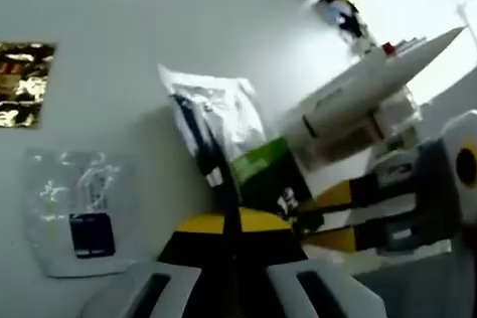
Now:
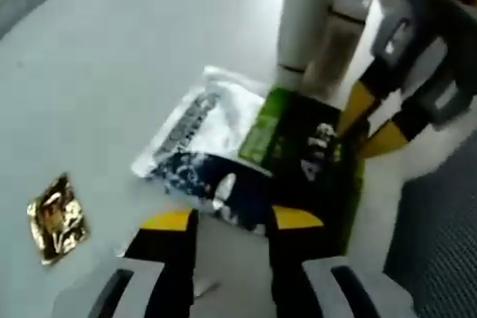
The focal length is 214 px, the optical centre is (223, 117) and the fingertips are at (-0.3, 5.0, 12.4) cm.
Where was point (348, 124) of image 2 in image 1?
[315, 207]
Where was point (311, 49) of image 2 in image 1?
[336, 128]
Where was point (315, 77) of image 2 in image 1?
[318, 147]
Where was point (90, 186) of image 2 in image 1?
[70, 79]
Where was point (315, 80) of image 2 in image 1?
[316, 149]
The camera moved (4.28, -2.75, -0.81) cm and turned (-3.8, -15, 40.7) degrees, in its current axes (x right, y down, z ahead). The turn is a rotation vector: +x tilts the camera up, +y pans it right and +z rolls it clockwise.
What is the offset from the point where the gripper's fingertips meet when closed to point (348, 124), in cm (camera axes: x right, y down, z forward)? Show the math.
Match in image 1: (315, 207)
Lens distortion: too large to triangulate
Estimated depth ≈ 13.3 cm
Right of the camera ≈ 8.8 cm
Down from the camera ≈ 0.4 cm
From the fingertips = (right, down, depth) - fingertips = (8.8, 0.4, 13.3) - (-0.3, 5.0, 12.4) = (9.1, -4.6, 0.9) cm
Between the fingers? no
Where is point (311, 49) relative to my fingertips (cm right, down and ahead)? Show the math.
Match in image 1: (336, 128)
Lens distortion: significant, but it mostly cancels in the depth
Without the rotation = (336, 128) rotated by (3.8, 15, -40.7) degrees = (387, 2)
Disparity in x = 387 - 311 = 76 px
Pixels from centre = 387 - 223 = 164 px
Depth = (focal length · move right - pixels from centre · move ahead) / disparity = (214 · 4.28 - 164 · (-0.81)) / 76 = (915.92 - (-132.84)) / 76 = 1048.76 / 76 = 13.8 cm
Right of the camera ≈ 6.3 cm
Down from the camera ≈ -4.9 cm
From the fingertips = (right, down, depth) - fingertips = (6.3, -4.9, 13.8) - (-0.3, 5.0, 12.4) = (6.6, -9.9, 1.4) cm
Between the fingers? no
